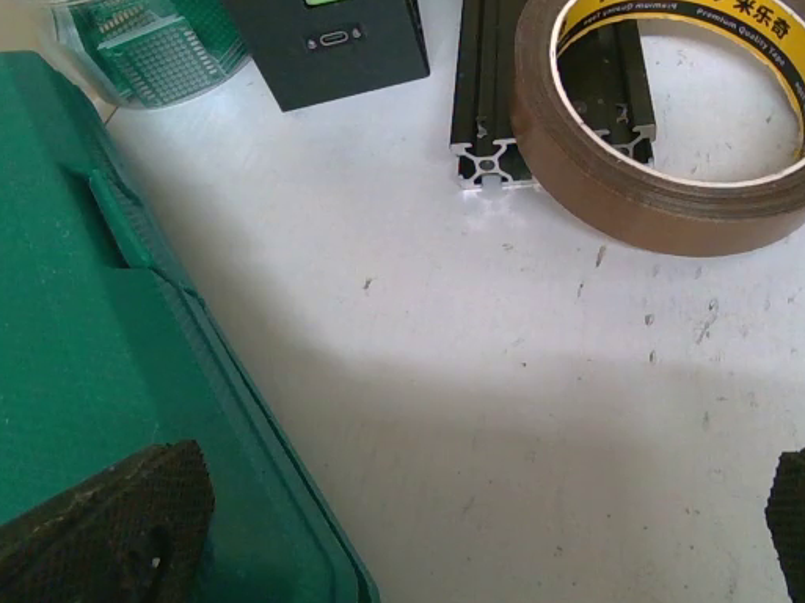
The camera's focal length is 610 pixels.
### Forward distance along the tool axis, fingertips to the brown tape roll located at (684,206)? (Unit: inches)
2.6 inches

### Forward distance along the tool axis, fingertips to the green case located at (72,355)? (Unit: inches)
1.2 inches

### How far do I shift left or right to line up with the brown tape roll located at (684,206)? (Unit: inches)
right 1.8 inches

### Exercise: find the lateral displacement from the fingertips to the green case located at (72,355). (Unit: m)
left 0.086 meters

